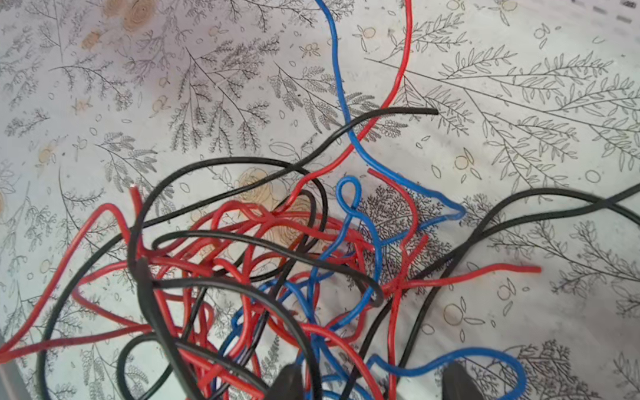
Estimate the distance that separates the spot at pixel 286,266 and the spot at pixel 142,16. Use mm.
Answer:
273
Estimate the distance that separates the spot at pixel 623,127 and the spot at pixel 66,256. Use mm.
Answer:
356
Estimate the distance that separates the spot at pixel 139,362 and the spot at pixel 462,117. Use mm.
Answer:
230
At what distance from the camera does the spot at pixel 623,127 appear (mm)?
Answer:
171
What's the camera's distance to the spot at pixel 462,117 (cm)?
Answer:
20.8
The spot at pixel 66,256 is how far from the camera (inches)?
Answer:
12.2
